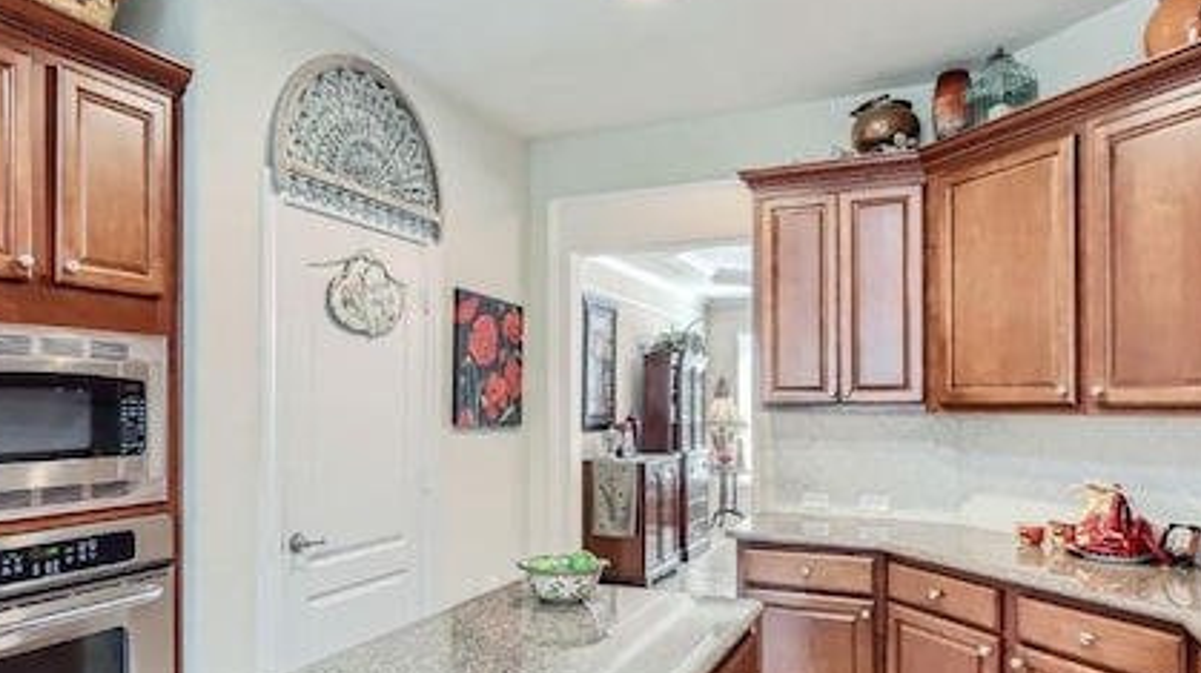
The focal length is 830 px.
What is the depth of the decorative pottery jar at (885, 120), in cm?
339.6
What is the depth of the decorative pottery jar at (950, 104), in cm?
324.3
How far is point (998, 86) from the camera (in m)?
3.078
